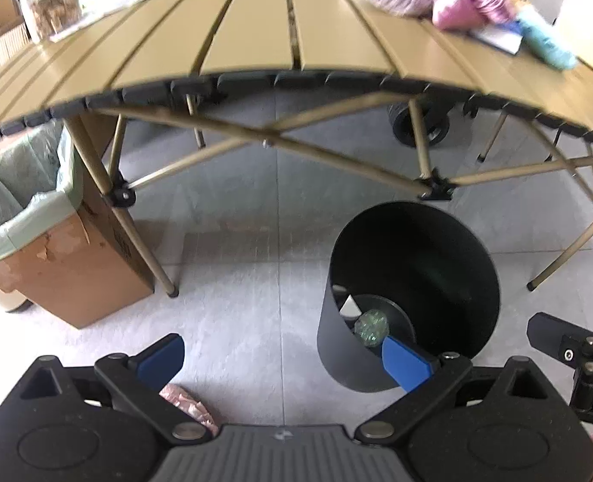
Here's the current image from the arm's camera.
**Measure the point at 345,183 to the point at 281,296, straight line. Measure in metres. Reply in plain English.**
Straight line: 0.34 metres.

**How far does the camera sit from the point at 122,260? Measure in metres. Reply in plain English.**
That's 0.49 metres.

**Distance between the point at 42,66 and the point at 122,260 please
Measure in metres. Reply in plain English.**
Around 0.35 metres.

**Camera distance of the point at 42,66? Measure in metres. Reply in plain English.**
Estimated at 0.21 metres.

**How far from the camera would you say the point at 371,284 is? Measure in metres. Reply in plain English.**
About 0.59 metres.

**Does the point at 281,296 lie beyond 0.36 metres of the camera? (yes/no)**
yes

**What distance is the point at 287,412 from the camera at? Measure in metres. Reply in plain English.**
It's about 0.51 metres away.

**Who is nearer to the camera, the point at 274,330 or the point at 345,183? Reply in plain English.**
Looks like the point at 274,330.

